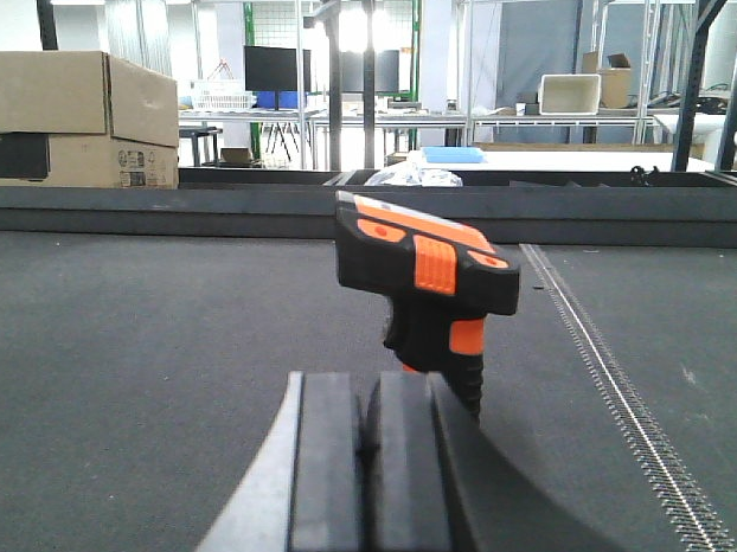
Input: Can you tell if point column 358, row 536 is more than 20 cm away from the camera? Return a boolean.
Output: False
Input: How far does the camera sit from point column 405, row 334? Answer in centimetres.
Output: 31.9 cm
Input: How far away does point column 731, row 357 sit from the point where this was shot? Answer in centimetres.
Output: 53.7 cm
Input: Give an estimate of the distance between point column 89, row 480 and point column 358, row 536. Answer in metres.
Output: 0.360 m
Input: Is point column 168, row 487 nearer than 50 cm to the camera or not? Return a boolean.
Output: True
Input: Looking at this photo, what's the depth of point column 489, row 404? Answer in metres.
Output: 0.462 m
